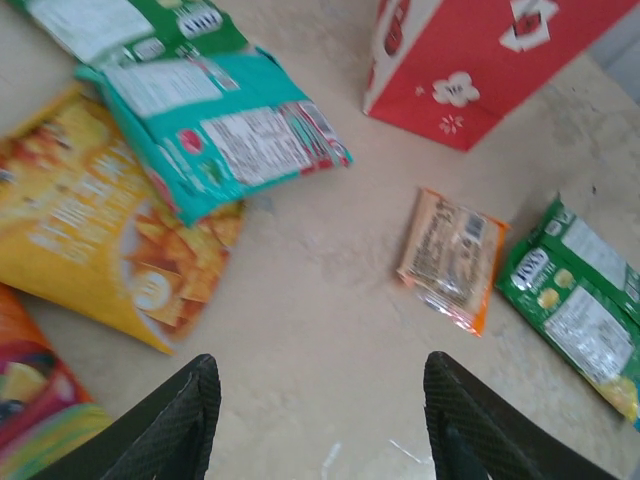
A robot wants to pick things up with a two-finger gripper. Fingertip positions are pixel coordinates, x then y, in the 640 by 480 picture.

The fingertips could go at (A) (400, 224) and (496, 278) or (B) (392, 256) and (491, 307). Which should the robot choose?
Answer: B

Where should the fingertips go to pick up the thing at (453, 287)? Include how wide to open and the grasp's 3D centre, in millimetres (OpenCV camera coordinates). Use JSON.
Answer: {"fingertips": [[393, 252], [491, 307]], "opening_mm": 89, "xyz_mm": [96, 32, 294]}

